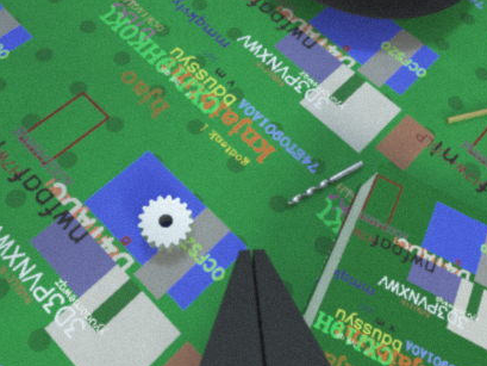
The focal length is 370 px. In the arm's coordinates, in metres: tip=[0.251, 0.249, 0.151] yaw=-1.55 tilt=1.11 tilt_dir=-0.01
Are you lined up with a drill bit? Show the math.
Drill bit: at (328, 181)
Where the gripper would land if it went straight down: (229, 294)
Offset right in the image ~ 0.057 m
Offset up in the image ~ 0.061 m
Image right, in the arm's axes = (cos(yaw), sin(yaw)) = (cos(-1.55), sin(-1.55)) = (0.021, -1.000)
Image up, in the arm's axes = (-sin(yaw), cos(yaw)) = (1.000, 0.021)
Move = offset right * image right + offset up * image up = 0.057 * (0.021, -1.000) + 0.061 * (1.000, 0.021) = (0.062, -0.056) m
Target = tip + move = (0.251, 0.249) + (0.062, -0.056) = (0.313, 0.193) m
Length of the move = sqrt(0.062**2 + (-0.056)**2) = 0.084 m
Lined up (within 0.02 m)? 0.084 >= 0.02, so no
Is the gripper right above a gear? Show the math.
Gear: at (161, 216)
Where the gripper would land if it went straight down: (229, 294)
Offset right in the image ~ -0.034 m
Offset up in the image ~ 0.039 m
Image right, in the arm's axes = (cos(yaw), sin(yaw)) = (cos(-1.55), sin(-1.55)) = (0.021, -1.000)
Image up, in the arm's axes = (-sin(yaw), cos(yaw)) = (1.000, 0.021)
Move = offset right * image right + offset up * image up = -0.034 * (0.021, -1.000) + 0.039 * (1.000, 0.021) = (0.038, 0.035) m
Target = tip + move = (0.251, 0.249) + (0.038, 0.035) = (0.289, 0.284) m
Length of the move = sqrt(0.038**2 + 0.035**2) = 0.052 m
Lined up (within 0.02 m)? 0.052 >= 0.02, so no
